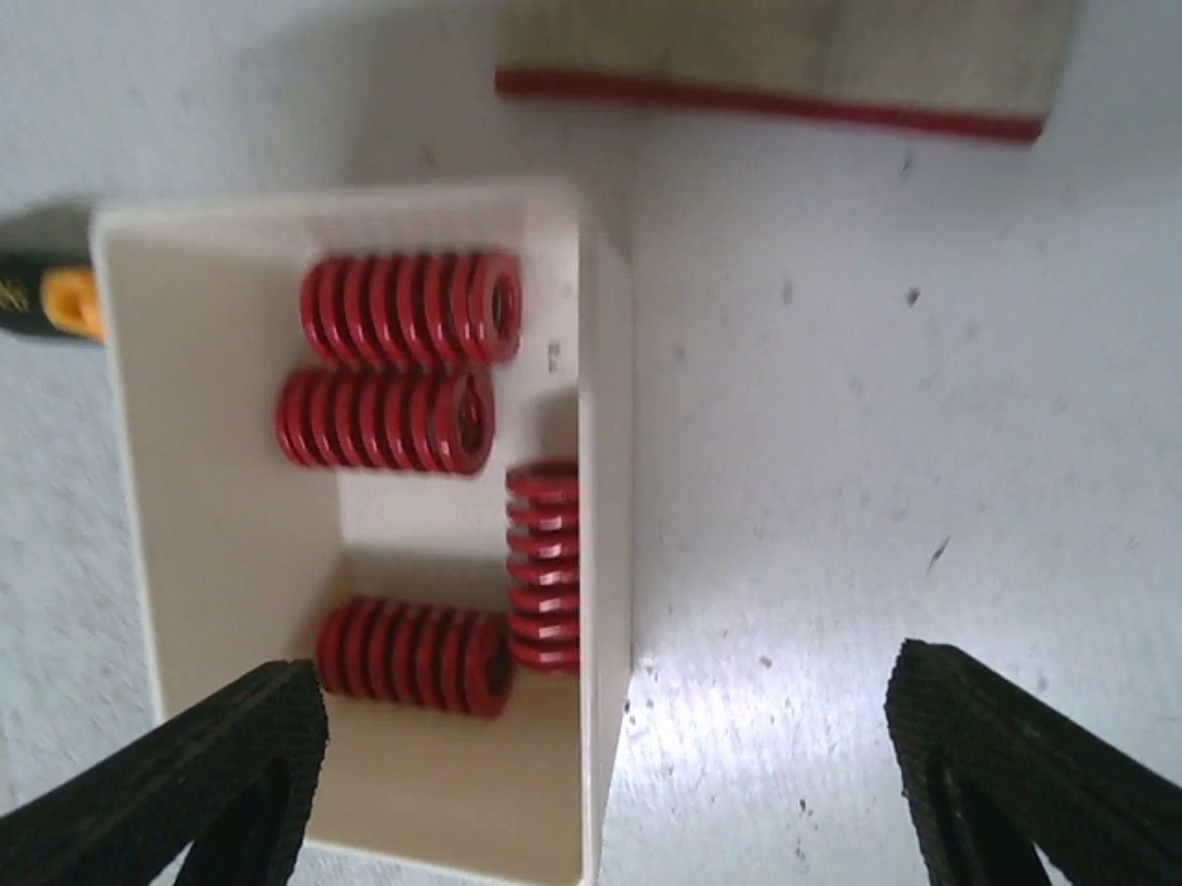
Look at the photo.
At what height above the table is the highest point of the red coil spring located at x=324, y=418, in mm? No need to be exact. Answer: It reaches 28 mm.
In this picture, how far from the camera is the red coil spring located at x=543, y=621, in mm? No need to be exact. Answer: The red coil spring located at x=543, y=621 sits about 186 mm away.
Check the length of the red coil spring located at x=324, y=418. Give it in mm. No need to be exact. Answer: About 59 mm, I think.
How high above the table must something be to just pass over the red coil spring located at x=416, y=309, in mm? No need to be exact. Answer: It reaches 29 mm.
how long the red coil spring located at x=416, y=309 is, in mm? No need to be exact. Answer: Estimated 56 mm.
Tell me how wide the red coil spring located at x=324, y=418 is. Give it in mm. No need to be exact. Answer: Looks like 24 mm.
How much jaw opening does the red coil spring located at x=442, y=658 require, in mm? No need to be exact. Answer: roughly 28 mm
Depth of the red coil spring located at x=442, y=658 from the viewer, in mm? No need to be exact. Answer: It's roughly 199 mm from the lens.
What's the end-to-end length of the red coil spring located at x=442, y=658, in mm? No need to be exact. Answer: It comes to about 57 mm.
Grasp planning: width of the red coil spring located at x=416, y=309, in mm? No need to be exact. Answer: The red coil spring located at x=416, y=309: about 28 mm.
